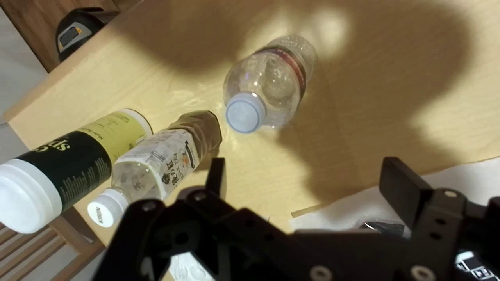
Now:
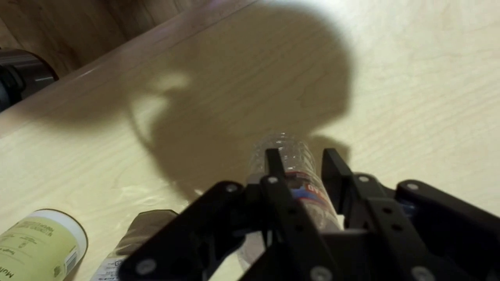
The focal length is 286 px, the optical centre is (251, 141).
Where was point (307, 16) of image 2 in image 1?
out of view
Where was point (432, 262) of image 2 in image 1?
on the gripper
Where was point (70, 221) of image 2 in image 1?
[141, 117]
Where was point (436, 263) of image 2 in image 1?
on the gripper
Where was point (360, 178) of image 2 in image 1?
on the gripper
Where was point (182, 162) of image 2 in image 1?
[215, 69]
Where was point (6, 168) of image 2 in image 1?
[100, 76]
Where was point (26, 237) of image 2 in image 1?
[111, 120]
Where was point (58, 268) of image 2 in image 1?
[131, 144]
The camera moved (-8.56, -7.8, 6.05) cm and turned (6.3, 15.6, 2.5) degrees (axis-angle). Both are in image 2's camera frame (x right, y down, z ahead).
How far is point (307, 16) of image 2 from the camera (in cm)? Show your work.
Same point in image 1: out of view, so can't triangulate
Estimated depth ≈ 27.1 cm
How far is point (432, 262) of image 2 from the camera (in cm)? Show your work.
Same point in image 1: it moves with the camera, so can't triangulate
Estimated depth ≈ 7.3 cm
